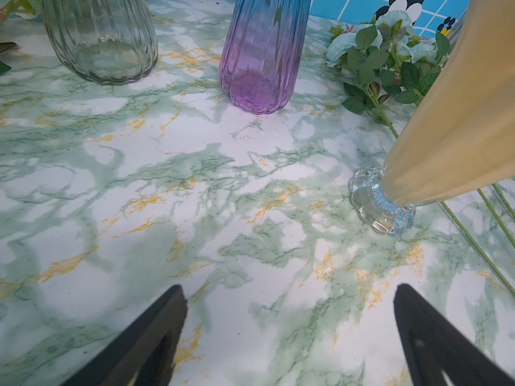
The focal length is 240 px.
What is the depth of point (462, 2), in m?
0.679
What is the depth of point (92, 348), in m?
0.164
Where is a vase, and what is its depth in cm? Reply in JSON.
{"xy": [263, 45], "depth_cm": 28.2}
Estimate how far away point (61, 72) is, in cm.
27.6
